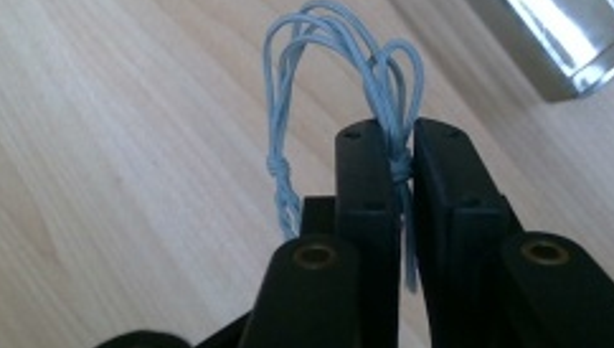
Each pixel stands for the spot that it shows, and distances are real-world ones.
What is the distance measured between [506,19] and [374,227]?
0.155 metres

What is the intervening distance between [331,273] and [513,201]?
0.506 feet

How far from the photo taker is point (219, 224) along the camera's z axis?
0.216 m

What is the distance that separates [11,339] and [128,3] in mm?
136

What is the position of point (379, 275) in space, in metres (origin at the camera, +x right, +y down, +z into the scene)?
(0.010, 0.014, 0.077)

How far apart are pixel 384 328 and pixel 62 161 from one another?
17.9 centimetres

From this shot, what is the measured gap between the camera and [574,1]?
196 mm

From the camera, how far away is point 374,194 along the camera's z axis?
0.080 metres

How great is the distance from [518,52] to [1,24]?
201mm

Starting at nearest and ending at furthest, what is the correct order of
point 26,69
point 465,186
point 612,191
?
point 465,186 → point 612,191 → point 26,69

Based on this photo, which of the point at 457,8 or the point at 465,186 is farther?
the point at 457,8

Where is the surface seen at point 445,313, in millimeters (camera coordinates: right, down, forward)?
(19, 19, 77)

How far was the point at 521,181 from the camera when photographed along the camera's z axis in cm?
20.3

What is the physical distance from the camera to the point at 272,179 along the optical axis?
0.696 ft

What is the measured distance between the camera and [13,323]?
22.6 cm

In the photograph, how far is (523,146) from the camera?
0.202m

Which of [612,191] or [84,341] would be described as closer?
[612,191]

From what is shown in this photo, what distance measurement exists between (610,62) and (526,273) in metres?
0.166

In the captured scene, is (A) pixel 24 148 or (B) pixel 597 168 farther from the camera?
(A) pixel 24 148

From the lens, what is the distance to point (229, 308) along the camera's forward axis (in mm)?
217

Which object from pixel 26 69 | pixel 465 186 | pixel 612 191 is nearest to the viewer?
pixel 465 186

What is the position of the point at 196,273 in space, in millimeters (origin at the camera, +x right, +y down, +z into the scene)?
(-41, 37, 217)

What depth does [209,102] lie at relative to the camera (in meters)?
0.214
